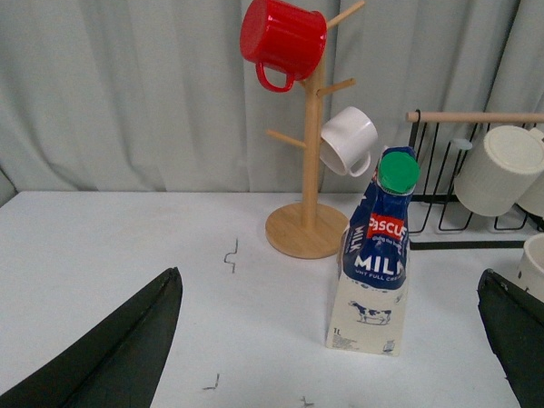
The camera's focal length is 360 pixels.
Where does the small white mug at pixel column 509, row 158 sit, left or right, with respect to the gripper?
[a] left
[b] right
Answer: b
Camera view: the cup at pixel column 350, row 134 left or right of the gripper?
[a] left
[b] right
Answer: b
In the left-right direction, how far is the green cap from the fingers?
[a] 7.1 cm left
[b] 7.1 cm right
Answer: b
